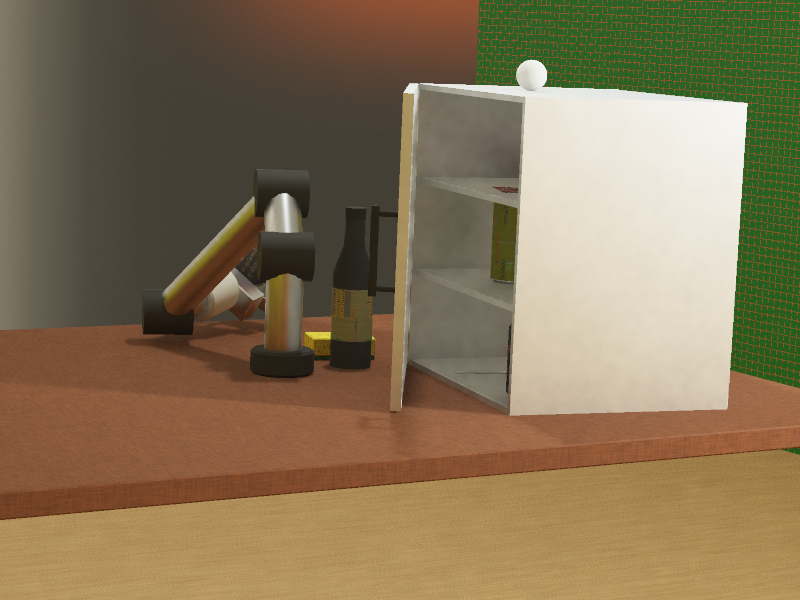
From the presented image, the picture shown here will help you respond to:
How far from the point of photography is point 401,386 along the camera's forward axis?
2.59 metres

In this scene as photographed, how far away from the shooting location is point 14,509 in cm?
209.4

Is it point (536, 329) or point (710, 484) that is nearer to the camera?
point (536, 329)

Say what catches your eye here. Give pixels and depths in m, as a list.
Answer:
- bottle [352, 298]: 2.891 m

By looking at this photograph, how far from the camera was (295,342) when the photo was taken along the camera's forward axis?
2.83m

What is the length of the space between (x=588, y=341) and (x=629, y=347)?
0.06 m

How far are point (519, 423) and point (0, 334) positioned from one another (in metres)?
0.93

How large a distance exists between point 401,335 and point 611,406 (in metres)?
0.30

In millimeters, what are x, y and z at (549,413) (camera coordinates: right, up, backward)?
(195, -148, -2629)

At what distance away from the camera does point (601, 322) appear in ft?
8.65

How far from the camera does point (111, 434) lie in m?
2.39

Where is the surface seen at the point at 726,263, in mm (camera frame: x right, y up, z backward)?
(435, 49, -2686)

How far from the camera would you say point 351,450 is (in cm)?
235.8

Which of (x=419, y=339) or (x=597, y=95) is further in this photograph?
(x=419, y=339)

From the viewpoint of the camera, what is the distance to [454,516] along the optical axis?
585.3 centimetres

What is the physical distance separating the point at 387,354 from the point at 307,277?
0.28 meters

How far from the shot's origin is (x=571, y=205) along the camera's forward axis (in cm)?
259.7

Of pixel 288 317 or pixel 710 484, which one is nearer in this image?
pixel 288 317
